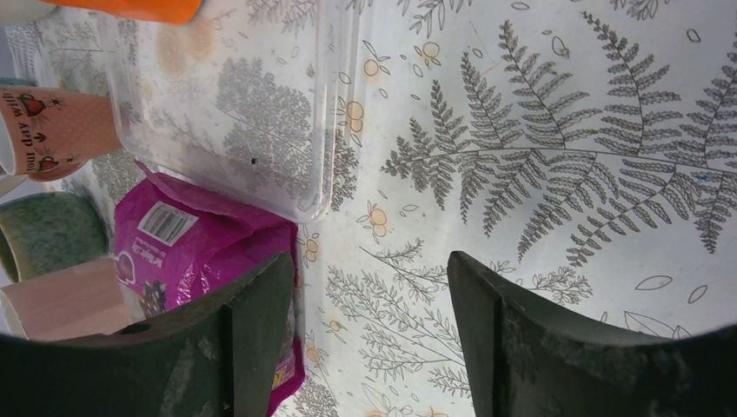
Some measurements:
Along the direction of approach, how far does the purple snack bag at (195, 236) lie ahead of the tips (inches)? Digits only. -> 2
Within 2 inches, is the end effector aimed at the purple snack bag at (195, 236)? Write 1 for yes and 0 for no. -> 0
aligned with the floral cloth at (535, 149) within 1 inch? Write 1 for yes and 0 for no. -> 0
how far is the mug at (52, 226) away from the gripper tips
In inches, please. Digits only. -> 17
